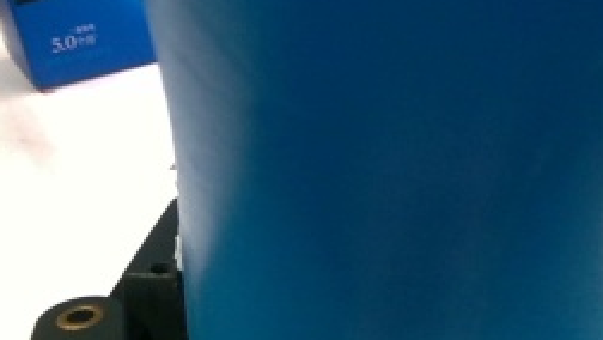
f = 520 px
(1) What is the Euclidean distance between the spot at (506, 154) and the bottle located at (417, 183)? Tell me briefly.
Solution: About 0.8 cm.
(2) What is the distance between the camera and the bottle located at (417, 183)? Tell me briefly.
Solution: Roughly 4.5 cm.
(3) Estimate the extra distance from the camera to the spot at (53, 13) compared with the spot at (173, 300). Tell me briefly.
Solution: 29.7 cm.
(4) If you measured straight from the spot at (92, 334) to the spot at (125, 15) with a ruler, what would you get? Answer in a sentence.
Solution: That's roughly 38.1 cm.
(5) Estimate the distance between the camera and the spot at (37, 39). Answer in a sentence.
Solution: The camera is 37.6 cm from the spot at (37, 39).
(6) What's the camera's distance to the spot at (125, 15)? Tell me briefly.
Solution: About 40.7 cm from the camera.
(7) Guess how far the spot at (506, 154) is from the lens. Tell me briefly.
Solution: 4.3 cm.
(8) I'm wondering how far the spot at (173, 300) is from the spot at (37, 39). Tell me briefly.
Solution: Around 36.3 cm.
